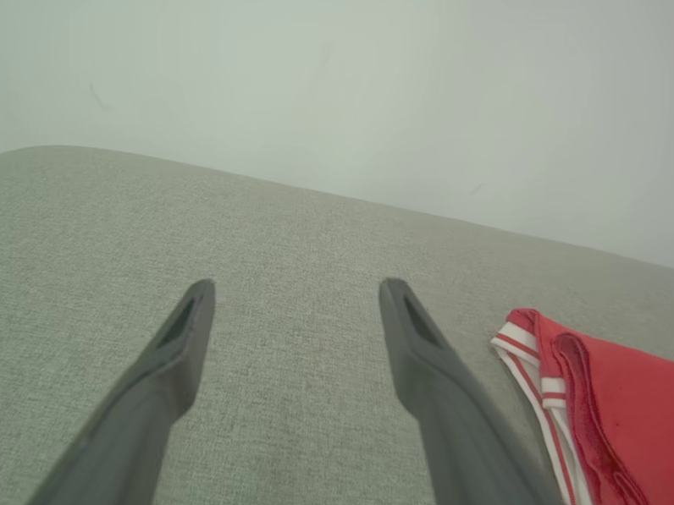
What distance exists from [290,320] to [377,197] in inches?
16.83

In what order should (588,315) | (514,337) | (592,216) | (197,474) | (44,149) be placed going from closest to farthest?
(197,474), (514,337), (588,315), (44,149), (592,216)

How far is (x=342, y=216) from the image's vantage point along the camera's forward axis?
40.5 cm

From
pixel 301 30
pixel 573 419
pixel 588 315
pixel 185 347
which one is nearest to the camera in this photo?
pixel 185 347

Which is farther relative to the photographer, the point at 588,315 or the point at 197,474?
the point at 588,315

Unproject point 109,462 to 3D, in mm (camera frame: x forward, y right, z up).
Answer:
(56, -35, -32)

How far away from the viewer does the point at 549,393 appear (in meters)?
0.23

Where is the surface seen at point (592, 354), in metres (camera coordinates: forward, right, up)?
(0.237, 0.142, -0.058)

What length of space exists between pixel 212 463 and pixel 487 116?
1.901ft

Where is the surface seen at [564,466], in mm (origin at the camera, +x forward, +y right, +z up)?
(208, 115, -108)

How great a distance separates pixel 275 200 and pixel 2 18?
47.2 cm

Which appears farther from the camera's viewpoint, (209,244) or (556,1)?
(556,1)

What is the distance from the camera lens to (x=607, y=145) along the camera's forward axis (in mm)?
628

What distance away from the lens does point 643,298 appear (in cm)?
40.6

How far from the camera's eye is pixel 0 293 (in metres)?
0.22

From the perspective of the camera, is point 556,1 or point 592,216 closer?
point 556,1

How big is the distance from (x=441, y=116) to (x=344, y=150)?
14.1cm

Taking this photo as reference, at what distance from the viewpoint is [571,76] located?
0.58 metres

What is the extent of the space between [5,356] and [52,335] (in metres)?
0.02

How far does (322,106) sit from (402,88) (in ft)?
0.36

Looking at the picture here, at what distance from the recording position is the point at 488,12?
542 millimetres

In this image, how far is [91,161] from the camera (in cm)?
40.4

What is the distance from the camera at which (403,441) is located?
0.20 meters
